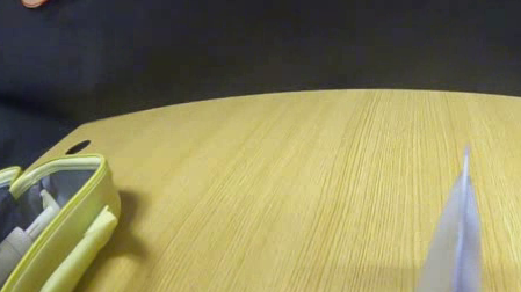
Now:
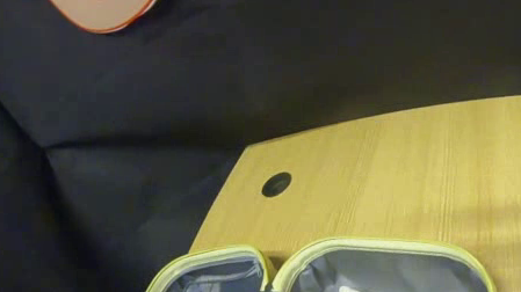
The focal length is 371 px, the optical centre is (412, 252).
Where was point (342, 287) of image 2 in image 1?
[56, 209]
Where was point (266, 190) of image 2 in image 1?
[67, 153]
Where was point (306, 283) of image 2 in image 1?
[38, 200]
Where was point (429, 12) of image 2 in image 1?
[204, 12]
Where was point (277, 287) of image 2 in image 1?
[18, 194]
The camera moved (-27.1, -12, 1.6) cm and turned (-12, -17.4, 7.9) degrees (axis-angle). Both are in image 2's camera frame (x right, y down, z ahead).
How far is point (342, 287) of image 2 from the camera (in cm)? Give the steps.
Same point in image 1: (56, 209)
Lens distortion: too large to triangulate
Depth by eye ≈ 37.9 cm
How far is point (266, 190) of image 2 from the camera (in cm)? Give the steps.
Same point in image 1: (67, 153)
Lens distortion: too large to triangulate
Depth by eye ≈ 57.3 cm
